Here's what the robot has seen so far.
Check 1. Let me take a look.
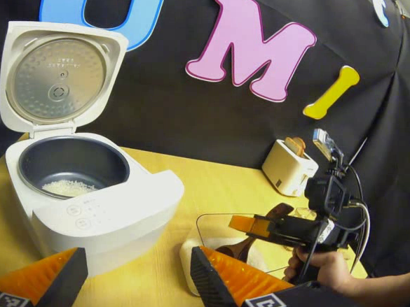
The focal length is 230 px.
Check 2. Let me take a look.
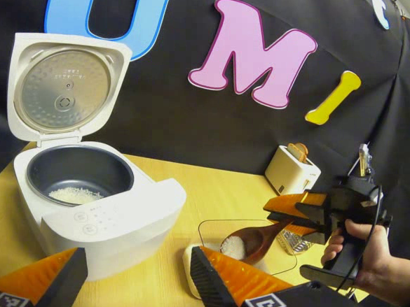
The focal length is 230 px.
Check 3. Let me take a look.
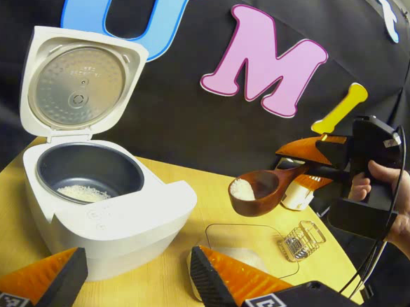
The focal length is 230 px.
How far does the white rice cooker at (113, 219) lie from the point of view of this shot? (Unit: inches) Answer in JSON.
{"estimate_in": 9.6}
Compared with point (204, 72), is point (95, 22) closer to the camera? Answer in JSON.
{"estimate": true}
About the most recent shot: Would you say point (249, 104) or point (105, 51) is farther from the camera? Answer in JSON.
{"estimate": "point (249, 104)"}
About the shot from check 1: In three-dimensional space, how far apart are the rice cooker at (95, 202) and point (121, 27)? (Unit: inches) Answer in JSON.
{"estimate_in": 17.7}
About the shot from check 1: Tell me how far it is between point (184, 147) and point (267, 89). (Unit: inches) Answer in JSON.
{"estimate_in": 13.9}
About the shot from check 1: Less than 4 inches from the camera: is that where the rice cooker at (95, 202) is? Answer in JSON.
{"estimate": false}
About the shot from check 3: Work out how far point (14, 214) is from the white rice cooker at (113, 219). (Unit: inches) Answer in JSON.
{"estimate_in": 11.5}
